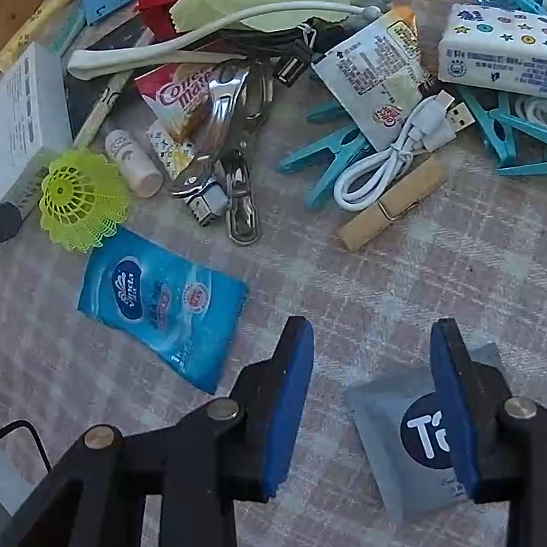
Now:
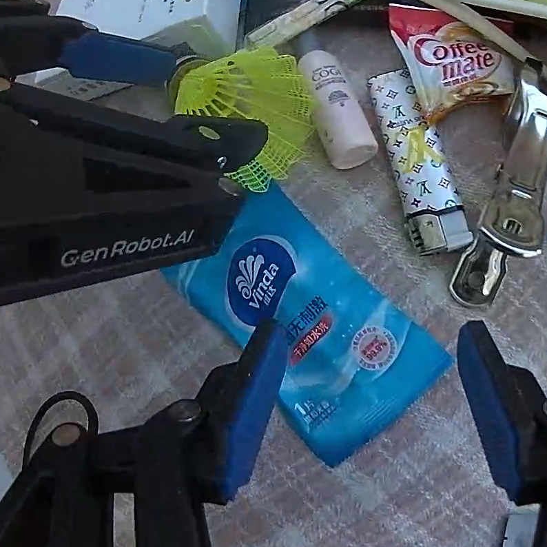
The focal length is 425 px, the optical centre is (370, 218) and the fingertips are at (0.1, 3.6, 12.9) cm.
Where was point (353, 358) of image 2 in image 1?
[186, 310]
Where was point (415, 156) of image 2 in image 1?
[179, 166]
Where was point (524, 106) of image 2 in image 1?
[214, 98]
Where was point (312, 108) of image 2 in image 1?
[118, 169]
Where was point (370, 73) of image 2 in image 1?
[150, 126]
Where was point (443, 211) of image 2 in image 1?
[203, 191]
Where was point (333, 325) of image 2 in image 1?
[170, 294]
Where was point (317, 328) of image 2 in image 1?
[163, 300]
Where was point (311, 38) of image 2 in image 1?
[107, 125]
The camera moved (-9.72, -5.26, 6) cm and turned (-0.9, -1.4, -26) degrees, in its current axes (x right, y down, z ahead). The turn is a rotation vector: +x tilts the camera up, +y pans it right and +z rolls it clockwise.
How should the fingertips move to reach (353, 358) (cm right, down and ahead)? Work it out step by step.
Same point in image 1: (186, 310)
Lens distortion: too large to triangulate
Estimated depth: about 15.0 cm
Right of the camera: about -0.6 cm
Down from the camera: about 5.2 cm
From the fingertips = (right, down, depth) - fingertips = (-0.6, 5.2, 15.0) - (0.1, 3.6, 12.9) = (-0.7, 1.6, 2.1) cm
If I closed now, would that point be between the fingertips? no
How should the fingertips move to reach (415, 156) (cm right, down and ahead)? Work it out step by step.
Same point in image 1: (179, 166)
Lens distortion: too large to triangulate
Estimated depth: about 16.6 cm
Right of the camera = (x - centre x) * depth / focal length = (415 - 370) * 16.6 / 425 = 1.8 cm
Down from the camera = (y - centre y) * depth / focal length = (156 - 218) * 16.6 / 425 = -2.4 cm
From the fingertips = (right, down, depth) - fingertips = (1.8, -2.4, 16.6) - (0.1, 3.6, 12.9) = (1.7, -6.0, 3.7) cm
If I closed now, would that point be between the fingertips? no
